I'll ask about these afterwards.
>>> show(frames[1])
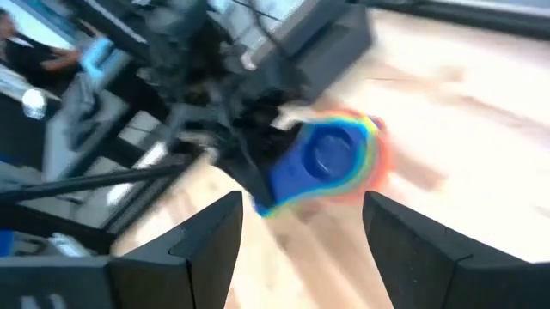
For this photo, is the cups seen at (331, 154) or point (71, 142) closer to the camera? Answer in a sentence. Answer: Of the cups seen at (331, 154) and point (71, 142), the shallower in depth is the cups seen at (331, 154).
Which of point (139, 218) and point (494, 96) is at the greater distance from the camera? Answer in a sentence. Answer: When point (139, 218) and point (494, 96) are compared by camera distance, the farther is point (139, 218).
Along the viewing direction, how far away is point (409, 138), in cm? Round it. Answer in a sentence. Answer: Along the camera's viewing axis, point (409, 138) is 35cm out.
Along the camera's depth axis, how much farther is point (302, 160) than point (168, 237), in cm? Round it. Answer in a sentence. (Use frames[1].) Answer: Along the depth axis, point (302, 160) lies beyond point (168, 237) by 19cm.
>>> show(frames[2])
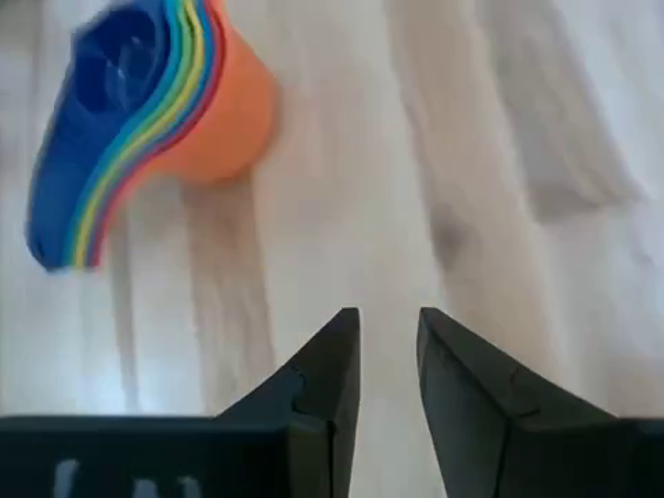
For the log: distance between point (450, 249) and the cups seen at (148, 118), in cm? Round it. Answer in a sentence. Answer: The estimated distance from the cups seen at (148, 118) to point (450, 249) is 14cm.
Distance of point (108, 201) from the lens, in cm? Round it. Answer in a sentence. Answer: In this image, the depth of point (108, 201) is roughly 21cm.
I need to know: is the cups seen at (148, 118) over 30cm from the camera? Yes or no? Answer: No
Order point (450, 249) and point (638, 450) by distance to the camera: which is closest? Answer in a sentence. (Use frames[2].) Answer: When point (450, 249) and point (638, 450) are compared by distance to the camera, the closer is point (638, 450).
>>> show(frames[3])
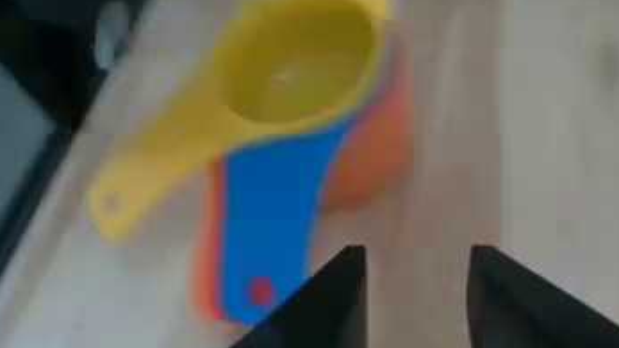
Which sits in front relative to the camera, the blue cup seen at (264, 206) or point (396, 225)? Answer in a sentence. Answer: Comparing the blue cup seen at (264, 206) and point (396, 225), the smaller distance from the camera belongs to the blue cup seen at (264, 206).
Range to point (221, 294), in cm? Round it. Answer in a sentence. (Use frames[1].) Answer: Measured from the camera, point (221, 294) is 8cm away.
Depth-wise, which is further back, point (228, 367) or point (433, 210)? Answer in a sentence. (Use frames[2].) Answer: Of point (228, 367) and point (433, 210), the one farther from the camera is point (228, 367).
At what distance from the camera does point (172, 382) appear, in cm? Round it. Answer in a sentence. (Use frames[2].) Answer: The estimated depth of point (172, 382) from the camera is 25cm.
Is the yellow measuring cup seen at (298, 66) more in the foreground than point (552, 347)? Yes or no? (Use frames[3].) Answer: No
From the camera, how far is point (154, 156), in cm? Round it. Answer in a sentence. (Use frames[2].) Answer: Point (154, 156) lies at roughly 20cm from the camera.
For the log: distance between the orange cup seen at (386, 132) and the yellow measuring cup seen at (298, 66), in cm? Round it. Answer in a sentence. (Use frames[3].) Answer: Measured in 3D, the distance from the orange cup seen at (386, 132) to the yellow measuring cup seen at (298, 66) is 5cm.
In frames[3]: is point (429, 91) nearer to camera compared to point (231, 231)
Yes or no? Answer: No
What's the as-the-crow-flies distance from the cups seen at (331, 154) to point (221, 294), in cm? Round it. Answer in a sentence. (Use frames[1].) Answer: Measured point to point, the cups seen at (331, 154) and point (221, 294) are 19cm apart.
